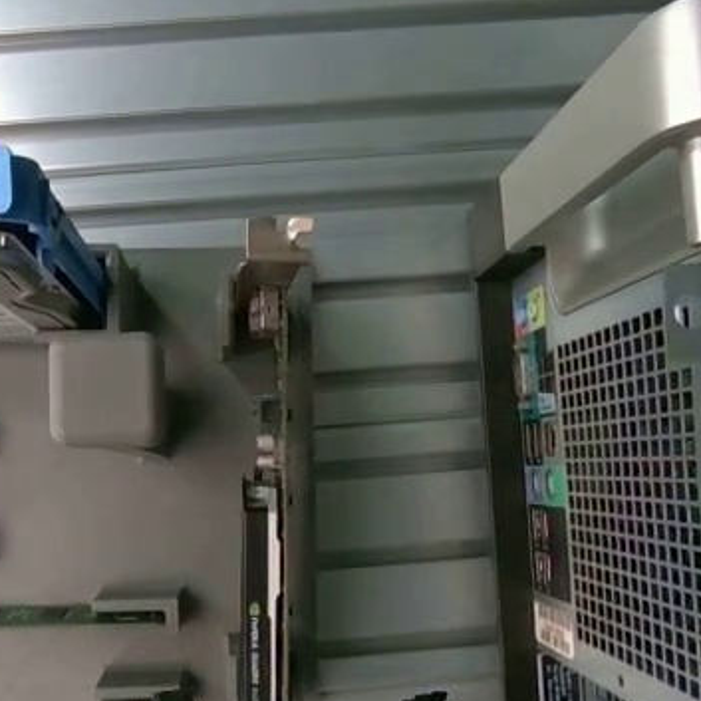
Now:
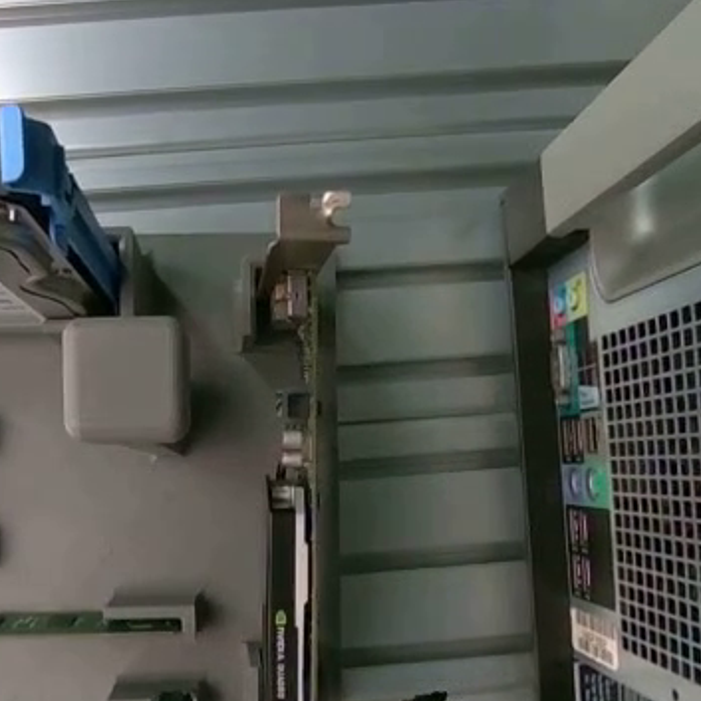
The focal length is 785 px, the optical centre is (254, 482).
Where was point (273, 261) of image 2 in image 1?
[245, 278]
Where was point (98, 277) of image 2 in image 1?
[85, 291]
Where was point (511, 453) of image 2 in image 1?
[478, 455]
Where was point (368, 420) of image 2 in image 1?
[343, 423]
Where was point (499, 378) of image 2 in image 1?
[467, 384]
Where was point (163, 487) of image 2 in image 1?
[149, 487]
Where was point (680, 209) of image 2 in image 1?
[627, 227]
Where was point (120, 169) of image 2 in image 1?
[108, 187]
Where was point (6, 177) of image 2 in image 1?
out of view
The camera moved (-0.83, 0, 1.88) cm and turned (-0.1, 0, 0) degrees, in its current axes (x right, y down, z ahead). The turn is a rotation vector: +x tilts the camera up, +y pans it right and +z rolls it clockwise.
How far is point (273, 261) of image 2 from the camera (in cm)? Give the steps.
In image 1: (245, 278)
Lens distortion: small
With the camera's turn undone = (245, 278) rotated by (0.1, 0, 0) degrees = (245, 277)
Disparity in x = 245 - 273 = -28 px
Pixels from centre = 245 - 254 = -9 px
Depth = (focal length * move right - pixels from centre * move ahead) / disparity = (785 * (-0.83) - (-9) * 1.88) / (-28) = (-651.55 - (-16.92)) / (-28) = -634.63 / (-28) = 22.7 cm
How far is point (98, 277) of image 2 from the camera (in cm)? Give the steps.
In image 1: (85, 291)
Lens distortion: small
With the camera's turn undone = (85, 291) rotated by (0.1, 0, 0) degrees = (85, 290)
Disparity in x = 85 - 98 = -13 px
Pixels from centre = 85 - 254 = -169 px
Depth = (focal length * move right - pixels from centre * move ahead) / disparity = (785 * (-0.83) - (-169) * 1.88) / (-13) = (-651.55 - (-317.72)) / (-13) = -333.83 / (-13) = 25.7 cm
